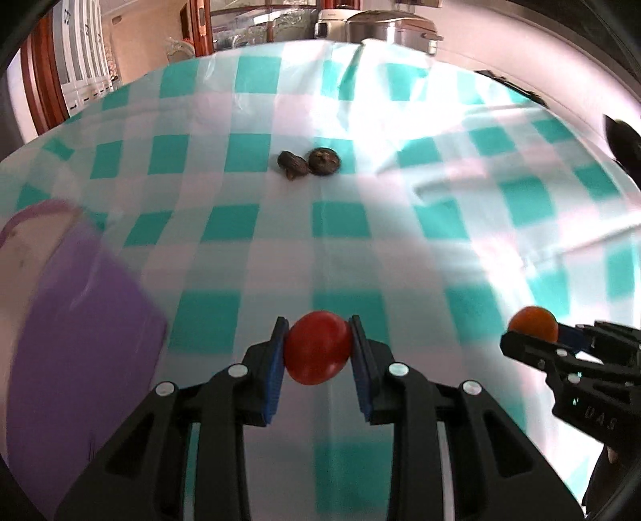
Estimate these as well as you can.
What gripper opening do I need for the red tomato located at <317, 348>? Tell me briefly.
Measured across, the red tomato located at <317, 348> comes to 2.8 cm.
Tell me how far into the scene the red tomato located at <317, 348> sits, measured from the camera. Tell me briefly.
The red tomato located at <317, 348> appears at a camera distance of 10.0 cm.
